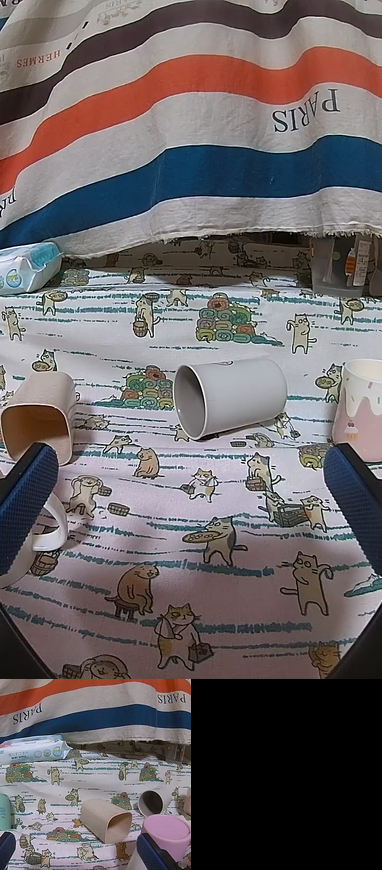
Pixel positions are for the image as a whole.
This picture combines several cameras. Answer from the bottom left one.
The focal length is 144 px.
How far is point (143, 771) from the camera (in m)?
0.42
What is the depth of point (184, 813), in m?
0.39
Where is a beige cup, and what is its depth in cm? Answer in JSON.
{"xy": [106, 820], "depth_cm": 25.4}
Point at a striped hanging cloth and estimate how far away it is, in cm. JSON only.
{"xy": [52, 694], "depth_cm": 36.6}
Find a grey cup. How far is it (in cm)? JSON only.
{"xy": [152, 802], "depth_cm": 41.6}
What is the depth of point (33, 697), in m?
0.38
